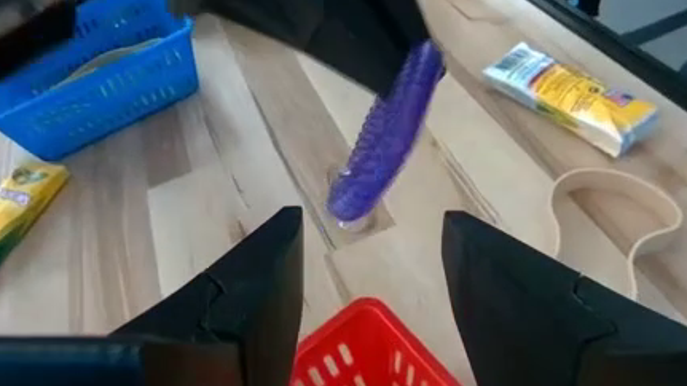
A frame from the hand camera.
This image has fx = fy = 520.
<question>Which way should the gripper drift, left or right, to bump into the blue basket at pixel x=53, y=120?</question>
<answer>Left</answer>
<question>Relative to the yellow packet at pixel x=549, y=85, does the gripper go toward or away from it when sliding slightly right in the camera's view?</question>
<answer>Toward</answer>
